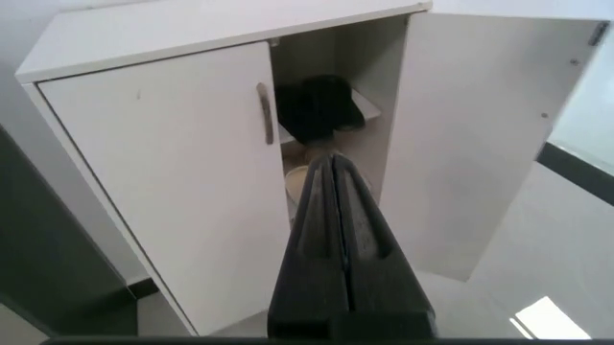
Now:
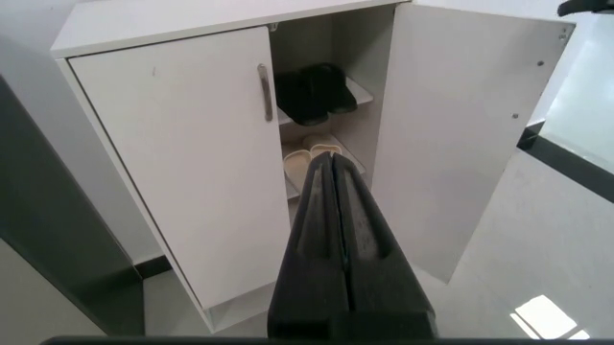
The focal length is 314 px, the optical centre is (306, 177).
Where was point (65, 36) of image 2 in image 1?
[35, 57]
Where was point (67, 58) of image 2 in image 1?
[36, 83]
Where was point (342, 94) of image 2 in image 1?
[348, 110]
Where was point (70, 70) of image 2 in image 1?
[41, 96]
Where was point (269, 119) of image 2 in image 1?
[269, 142]
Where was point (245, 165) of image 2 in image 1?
[243, 190]
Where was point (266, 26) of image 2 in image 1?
[266, 41]
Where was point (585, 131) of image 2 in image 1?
[597, 139]
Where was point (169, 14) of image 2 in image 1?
[157, 28]
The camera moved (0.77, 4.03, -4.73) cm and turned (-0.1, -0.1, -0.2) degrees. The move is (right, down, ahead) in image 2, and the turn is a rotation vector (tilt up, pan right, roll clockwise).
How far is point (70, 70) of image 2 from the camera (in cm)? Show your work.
In image 1: (41, 96)
Lens distortion: small
Corrected for the turn = (41, 96) rotated by (0.1, 0.1, 0.2) degrees = (42, 95)
Disparity in x = 42 - 70 = -28 px
Pixels from centre = 42 - 306 = -264 px
Depth = (focal length × move right - pixels from centre × move ahead) / disparity = (314 × 0.77 - (-264) × (-4.73)) / (-28) = (241.78 - 1248.72) / (-28) = -1006.94 / (-28) = 36.0 cm
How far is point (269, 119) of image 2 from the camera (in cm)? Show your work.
In image 1: (269, 142)
Lens distortion: small
Corrected for the turn = (269, 142) rotated by (0.1, 0.1, 0.2) degrees = (270, 141)
Disparity in y = 141 - 119 = 22 px
Pixels from centre = 141 - 177 = -36 px
Depth = (focal length × move down - pixels from centre × move ahead) / disparity = (314 × 4.03 - (-36) × (-4.73)) / 22 = (1265.42 - 170.28) / 22 = 1095.14 / 22 = 49.8 cm
